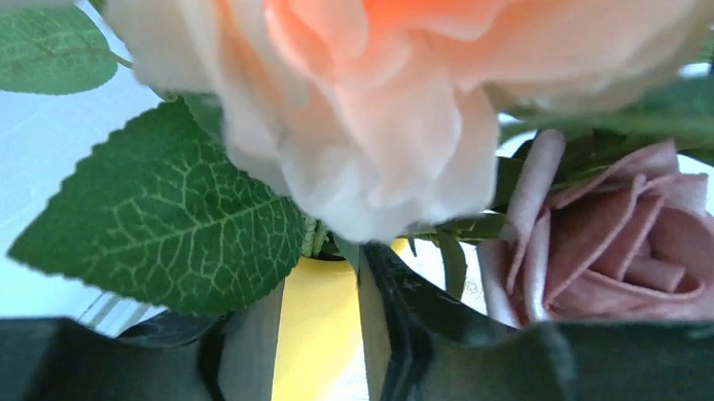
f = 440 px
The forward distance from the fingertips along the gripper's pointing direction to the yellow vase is 0.7 centimetres.
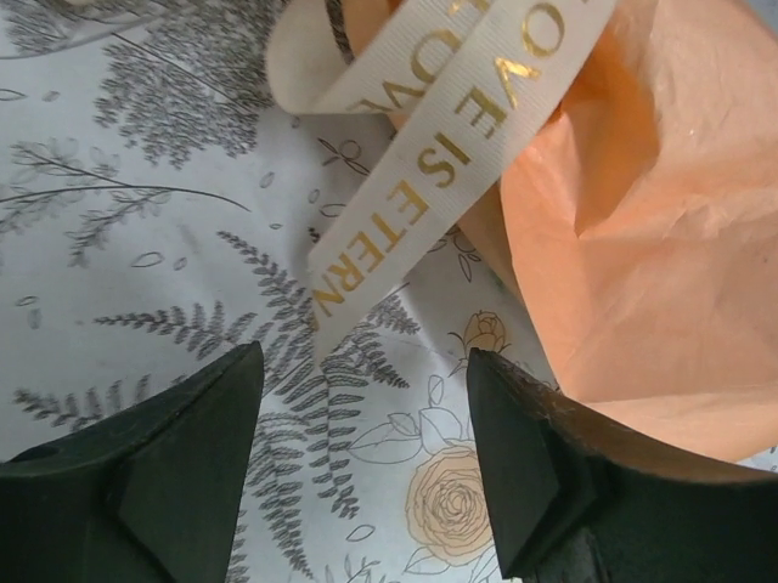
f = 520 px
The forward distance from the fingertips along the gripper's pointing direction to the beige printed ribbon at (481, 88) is 2.6 centimetres.
